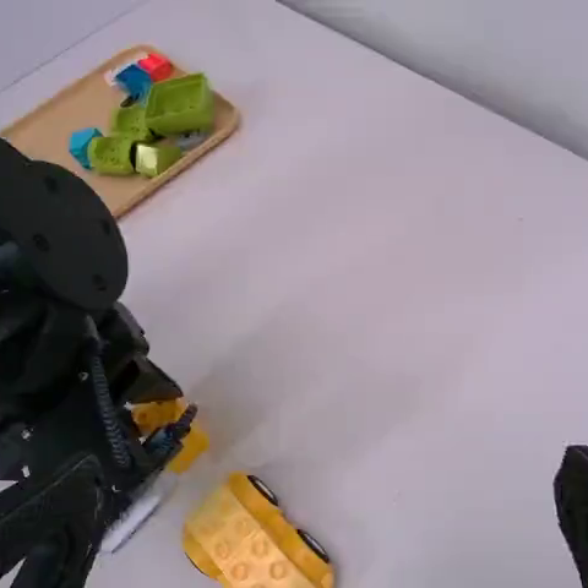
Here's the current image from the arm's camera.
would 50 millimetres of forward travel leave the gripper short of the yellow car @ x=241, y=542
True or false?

true

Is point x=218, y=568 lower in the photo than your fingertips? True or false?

true

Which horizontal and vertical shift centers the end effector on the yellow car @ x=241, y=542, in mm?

52 millimetres to the left / 178 millimetres down

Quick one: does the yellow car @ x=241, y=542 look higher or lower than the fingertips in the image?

lower

